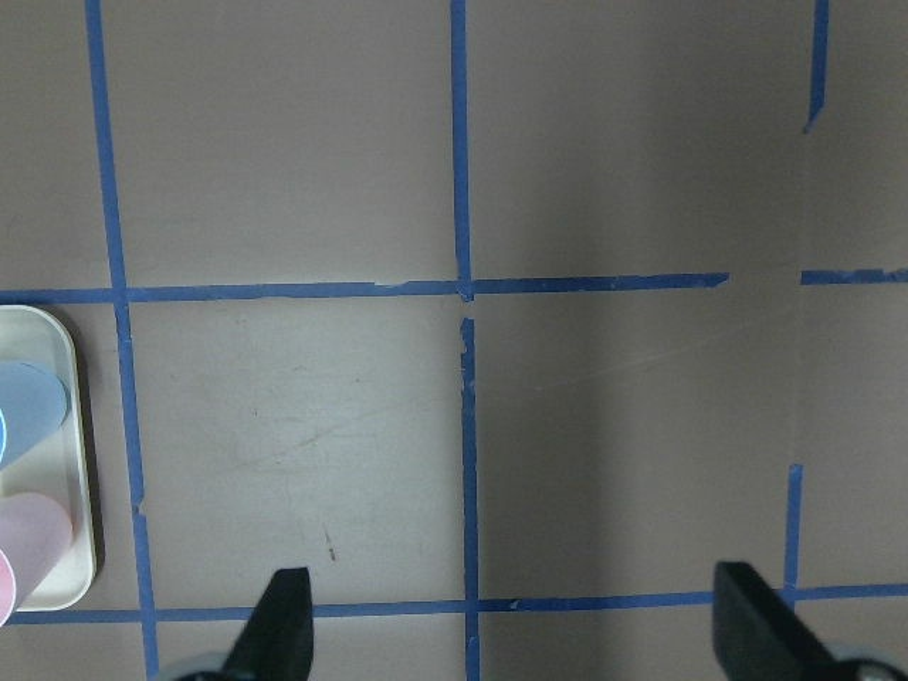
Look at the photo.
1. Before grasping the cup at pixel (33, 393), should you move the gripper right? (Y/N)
N
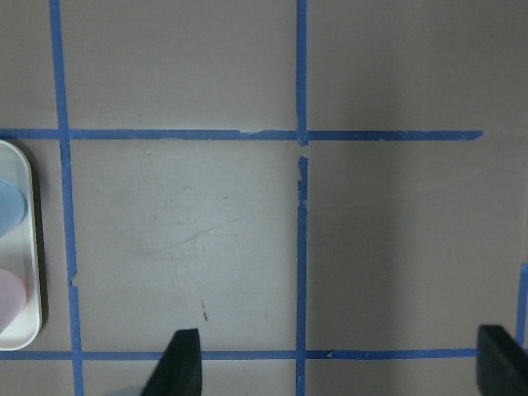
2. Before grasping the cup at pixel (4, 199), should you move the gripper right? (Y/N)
N
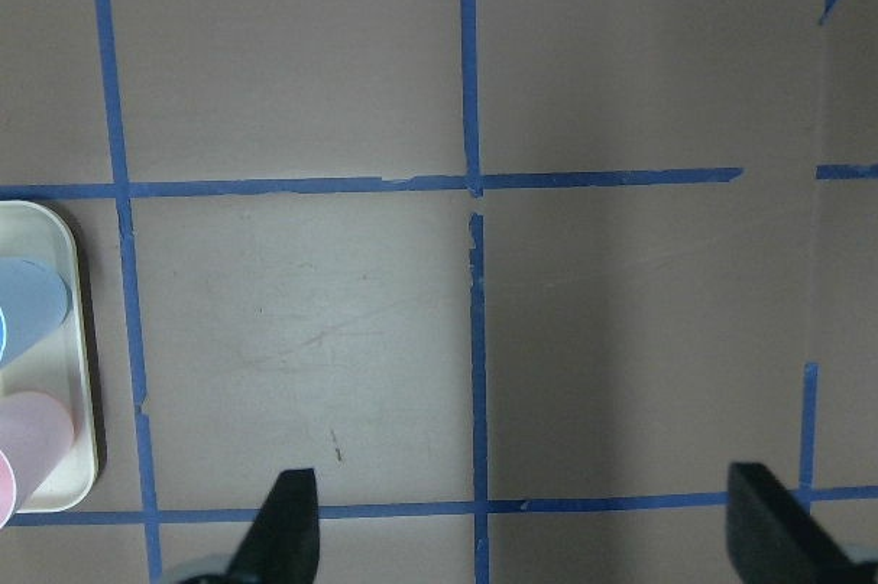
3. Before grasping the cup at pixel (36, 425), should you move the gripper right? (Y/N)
N
